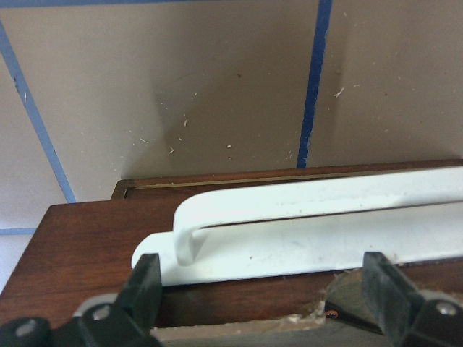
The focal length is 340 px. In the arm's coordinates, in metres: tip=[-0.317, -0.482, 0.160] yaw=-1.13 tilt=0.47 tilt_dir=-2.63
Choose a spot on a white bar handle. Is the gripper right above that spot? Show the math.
White bar handle: at (389, 191)
Where the gripper would land: (246, 98)
Gap right in the image ≈ 0.061 m
Gap up in the image ≈ 0.021 m (measured parallel to the ground, though from here the point appears below the landing spot)
Image right, in the arm's axes = (cos(yaw), sin(yaw)) = (cos(-1.13), sin(-1.13)) = (0.427, -0.904)
Image up, in the arm's axes = (-sin(yaw), cos(yaw)) = (0.904, 0.427)
Move = gap right × image right + gap up × image up = 0.061 × (0.427, -0.904) + 0.021 × (0.904, 0.427) = (0.045, -0.046) m
Target = tip + move = (-0.317, -0.482) + (0.045, -0.046) = (-0.272, -0.528) m
Distance to move = √(0.045² + (-0.046)²) = 0.064 m
Lined up (within 0.02 m)? 0.064 ≥ 0.02, so no
